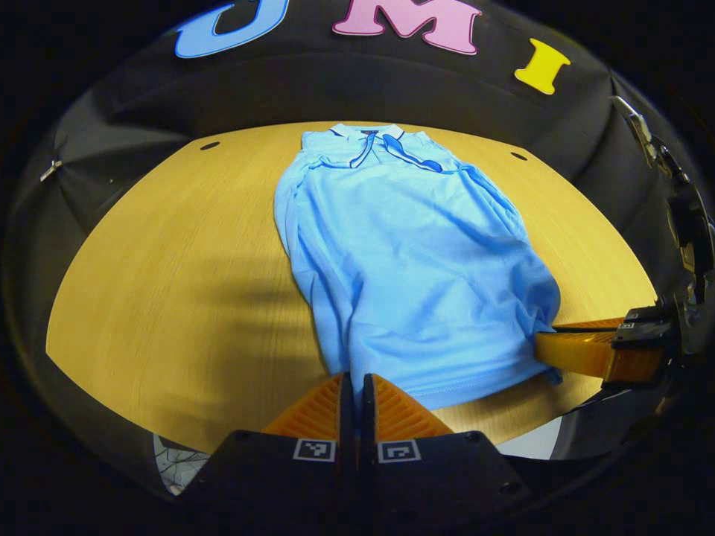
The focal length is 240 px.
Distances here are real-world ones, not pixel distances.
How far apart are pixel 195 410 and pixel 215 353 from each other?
0.190 feet

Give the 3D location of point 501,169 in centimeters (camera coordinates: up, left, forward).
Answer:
(24.2, -30.6, 40.0)

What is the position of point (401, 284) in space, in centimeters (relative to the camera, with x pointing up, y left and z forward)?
(-1.6, -3.6, 19.5)

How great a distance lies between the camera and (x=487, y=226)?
252mm

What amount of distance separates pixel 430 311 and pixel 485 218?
173mm

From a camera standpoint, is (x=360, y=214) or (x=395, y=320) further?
(x=360, y=214)

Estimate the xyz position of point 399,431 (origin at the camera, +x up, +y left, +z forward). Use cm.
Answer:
(-7.7, -1.8, 7.6)

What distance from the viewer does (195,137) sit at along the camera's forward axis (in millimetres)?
492

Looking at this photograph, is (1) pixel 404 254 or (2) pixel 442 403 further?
(1) pixel 404 254

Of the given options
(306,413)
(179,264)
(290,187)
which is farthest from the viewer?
(290,187)

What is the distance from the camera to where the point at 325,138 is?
1.370 feet

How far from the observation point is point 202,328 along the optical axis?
0.16 metres

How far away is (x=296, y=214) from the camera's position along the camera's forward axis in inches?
9.69

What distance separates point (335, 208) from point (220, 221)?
14.0 cm

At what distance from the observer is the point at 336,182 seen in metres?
0.29

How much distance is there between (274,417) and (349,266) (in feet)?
0.49

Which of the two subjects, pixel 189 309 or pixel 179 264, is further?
pixel 179 264

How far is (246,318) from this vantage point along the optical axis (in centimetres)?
17.2

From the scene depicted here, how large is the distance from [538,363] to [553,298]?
0.07 metres

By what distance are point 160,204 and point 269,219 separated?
233 mm

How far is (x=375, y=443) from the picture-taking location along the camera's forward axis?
0.215 feet

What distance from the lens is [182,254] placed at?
211 mm

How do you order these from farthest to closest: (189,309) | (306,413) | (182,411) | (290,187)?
(290,187)
(189,309)
(182,411)
(306,413)
